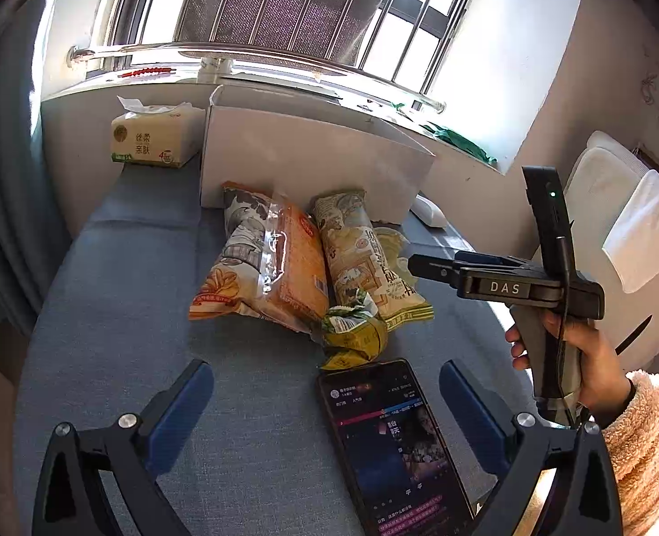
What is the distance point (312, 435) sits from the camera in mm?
150

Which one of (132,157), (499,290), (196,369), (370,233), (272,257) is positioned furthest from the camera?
(132,157)

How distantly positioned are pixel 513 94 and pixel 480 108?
0.150 meters

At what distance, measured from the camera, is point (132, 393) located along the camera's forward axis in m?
0.127

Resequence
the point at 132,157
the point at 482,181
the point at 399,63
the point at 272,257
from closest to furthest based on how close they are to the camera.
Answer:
1. the point at 272,257
2. the point at 132,157
3. the point at 482,181
4. the point at 399,63

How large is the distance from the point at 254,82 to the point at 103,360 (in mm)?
572

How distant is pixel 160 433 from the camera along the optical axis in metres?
0.059

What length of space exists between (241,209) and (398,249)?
0.170m

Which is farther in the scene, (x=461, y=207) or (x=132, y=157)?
(x=461, y=207)

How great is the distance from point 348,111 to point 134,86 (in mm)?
400

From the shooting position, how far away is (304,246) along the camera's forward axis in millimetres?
234

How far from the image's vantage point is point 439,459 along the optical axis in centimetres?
14.6

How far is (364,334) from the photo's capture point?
0.166 metres

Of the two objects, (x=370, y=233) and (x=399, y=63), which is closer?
(x=370, y=233)

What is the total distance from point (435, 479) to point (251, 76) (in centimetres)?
81.4

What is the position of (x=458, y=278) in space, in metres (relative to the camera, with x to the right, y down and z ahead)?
(0.085, 0.006, 0.167)

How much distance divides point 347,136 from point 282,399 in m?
0.264

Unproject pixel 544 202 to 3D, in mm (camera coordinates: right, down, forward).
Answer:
(154, -50, 148)

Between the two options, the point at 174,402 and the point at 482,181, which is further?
the point at 482,181

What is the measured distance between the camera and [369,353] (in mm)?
167

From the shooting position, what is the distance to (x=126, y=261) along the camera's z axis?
0.198 meters

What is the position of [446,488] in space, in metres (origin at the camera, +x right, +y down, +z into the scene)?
(0.081, 0.149, 0.129)

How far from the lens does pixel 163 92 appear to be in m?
0.341
